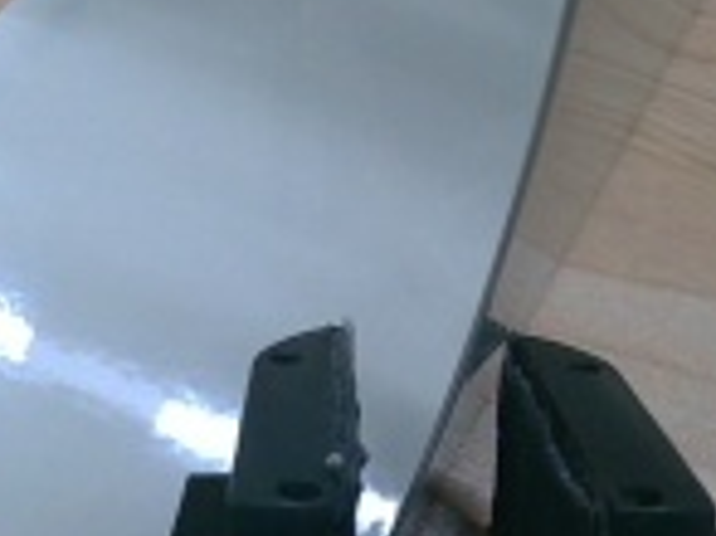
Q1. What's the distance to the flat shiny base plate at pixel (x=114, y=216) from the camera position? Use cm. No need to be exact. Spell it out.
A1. Thirteen centimetres

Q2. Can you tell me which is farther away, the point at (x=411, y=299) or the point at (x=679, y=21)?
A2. The point at (x=679, y=21)

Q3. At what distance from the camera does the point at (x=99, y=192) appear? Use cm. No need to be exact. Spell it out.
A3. Fourteen centimetres

